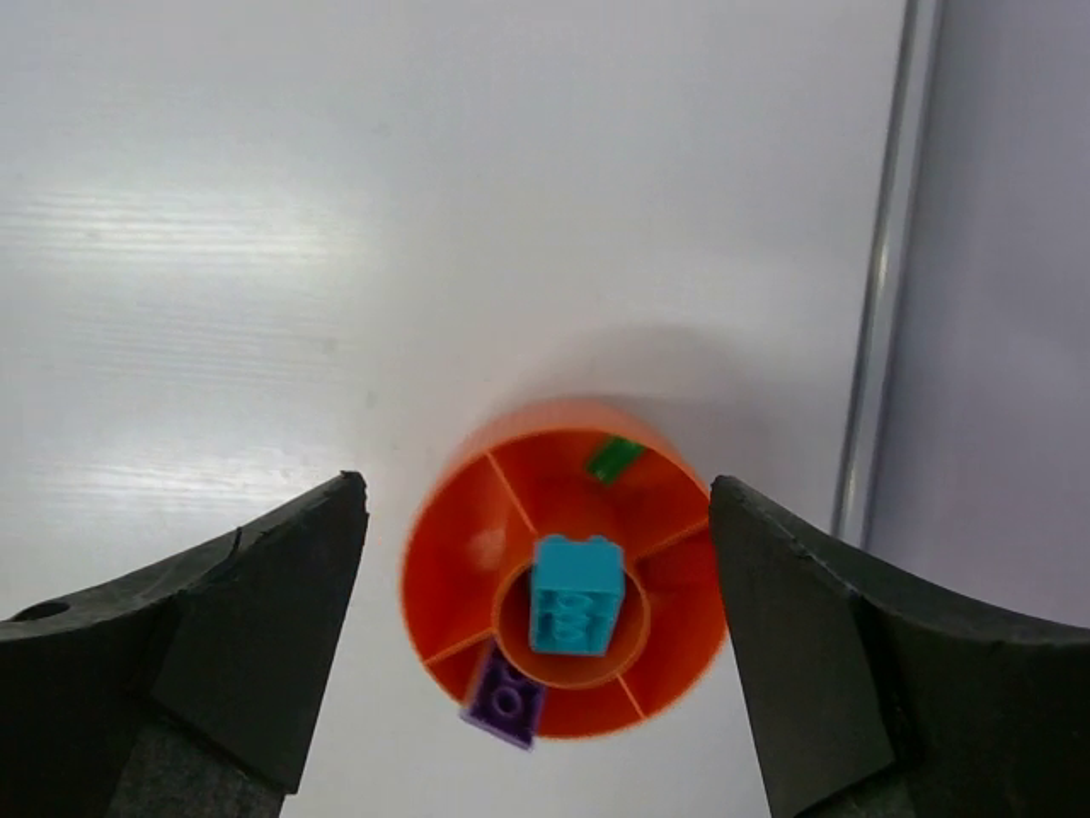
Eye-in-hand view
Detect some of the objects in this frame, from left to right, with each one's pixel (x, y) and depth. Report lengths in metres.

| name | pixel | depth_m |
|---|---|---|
| purple toy block | [504, 702] | 0.293 |
| orange round divided container | [574, 469] | 0.349 |
| blue toy block | [578, 588] | 0.238 |

